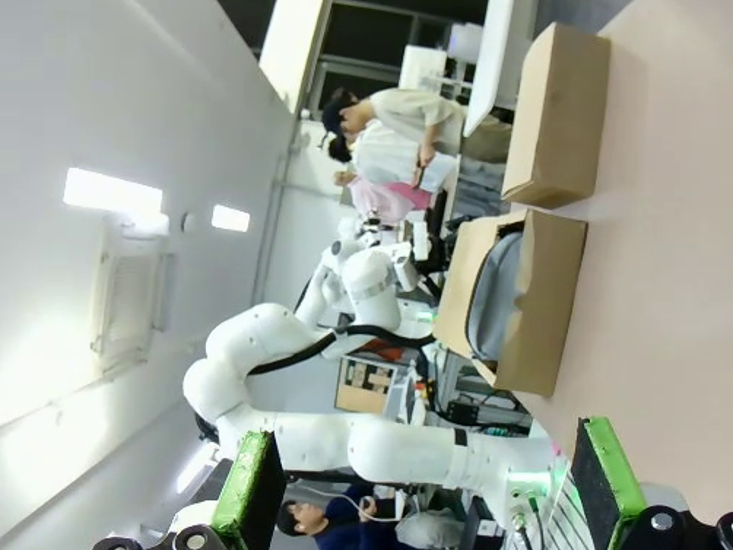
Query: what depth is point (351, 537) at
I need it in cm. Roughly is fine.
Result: around 279 cm
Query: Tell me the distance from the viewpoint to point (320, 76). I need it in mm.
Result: around 6343 mm
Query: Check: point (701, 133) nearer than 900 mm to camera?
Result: yes
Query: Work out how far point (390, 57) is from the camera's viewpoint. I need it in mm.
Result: around 6284 mm
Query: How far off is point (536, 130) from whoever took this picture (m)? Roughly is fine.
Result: around 0.68 m
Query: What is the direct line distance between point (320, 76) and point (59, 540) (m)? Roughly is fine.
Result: around 5.72 m
